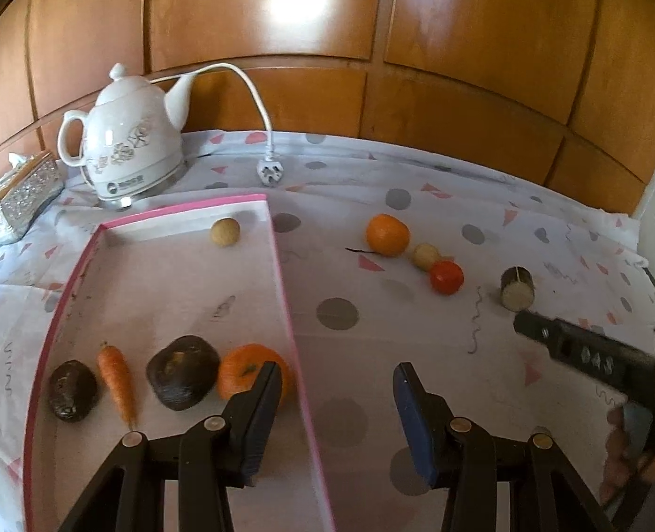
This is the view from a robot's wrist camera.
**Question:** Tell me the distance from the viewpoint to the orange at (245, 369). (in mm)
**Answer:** 130 millimeters

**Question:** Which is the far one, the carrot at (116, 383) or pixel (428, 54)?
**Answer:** pixel (428, 54)

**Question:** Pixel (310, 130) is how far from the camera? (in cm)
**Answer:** 43.5 centimeters

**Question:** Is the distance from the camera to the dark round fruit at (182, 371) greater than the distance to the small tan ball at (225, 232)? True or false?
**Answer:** false

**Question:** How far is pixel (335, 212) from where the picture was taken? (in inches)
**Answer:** 11.7 inches

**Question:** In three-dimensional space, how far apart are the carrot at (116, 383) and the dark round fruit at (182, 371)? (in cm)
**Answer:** 5.6 centimeters

